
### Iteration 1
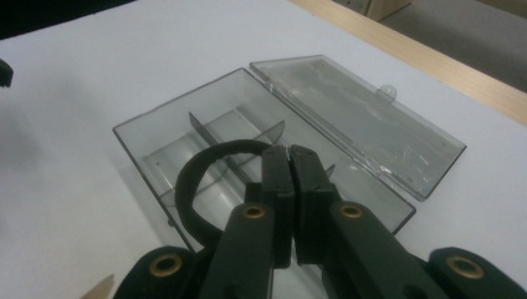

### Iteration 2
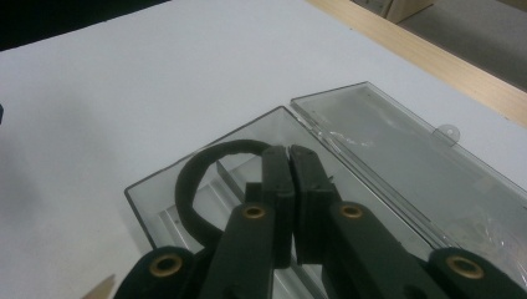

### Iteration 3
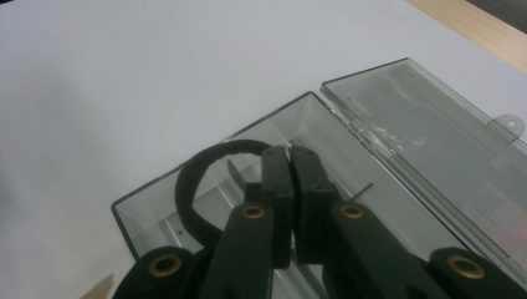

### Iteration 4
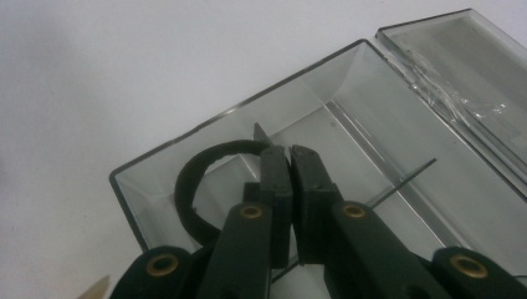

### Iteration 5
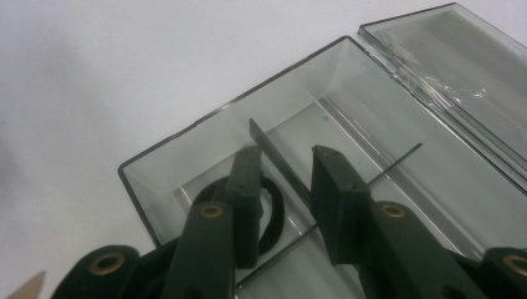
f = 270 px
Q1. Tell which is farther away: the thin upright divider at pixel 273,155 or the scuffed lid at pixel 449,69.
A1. Probably the scuffed lid.

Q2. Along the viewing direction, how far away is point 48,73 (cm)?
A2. The camera is 18.7 cm from point 48,73.

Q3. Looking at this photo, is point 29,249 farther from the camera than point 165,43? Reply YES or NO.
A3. NO

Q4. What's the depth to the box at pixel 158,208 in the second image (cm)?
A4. 19.9 cm, roughly.

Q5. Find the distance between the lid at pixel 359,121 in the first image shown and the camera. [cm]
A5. Roughly 27.3 cm from the viewpoint.

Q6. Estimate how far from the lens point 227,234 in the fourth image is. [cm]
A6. It's about 6.2 cm away.

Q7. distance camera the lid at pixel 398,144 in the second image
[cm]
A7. 24.2 cm from the camera.

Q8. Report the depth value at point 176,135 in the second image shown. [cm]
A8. The depth is 24.2 cm.

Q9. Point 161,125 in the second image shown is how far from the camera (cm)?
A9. The depth is 24.9 cm.

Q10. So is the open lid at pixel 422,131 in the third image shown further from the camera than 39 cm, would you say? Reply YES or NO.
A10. NO

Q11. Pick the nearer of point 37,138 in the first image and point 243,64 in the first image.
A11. Going with point 37,138 in the first image.

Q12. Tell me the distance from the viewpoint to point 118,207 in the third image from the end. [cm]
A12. 12.5 cm or so.

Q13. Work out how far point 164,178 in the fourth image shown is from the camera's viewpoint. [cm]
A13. Approximately 10.7 cm.

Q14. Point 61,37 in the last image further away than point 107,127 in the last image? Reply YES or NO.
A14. YES

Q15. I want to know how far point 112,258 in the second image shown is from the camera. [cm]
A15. The depth is 18.0 cm.

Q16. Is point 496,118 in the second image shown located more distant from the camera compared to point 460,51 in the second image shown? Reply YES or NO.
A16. NO

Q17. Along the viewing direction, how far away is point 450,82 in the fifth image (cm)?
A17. Close to 17.3 cm.

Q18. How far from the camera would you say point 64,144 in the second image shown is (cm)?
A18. Roughly 23.3 cm from the viewpoint.

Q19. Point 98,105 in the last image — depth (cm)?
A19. The depth is 17.5 cm.

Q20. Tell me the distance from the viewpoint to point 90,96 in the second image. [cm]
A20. Point 90,96 in the second image sits about 26.7 cm away.

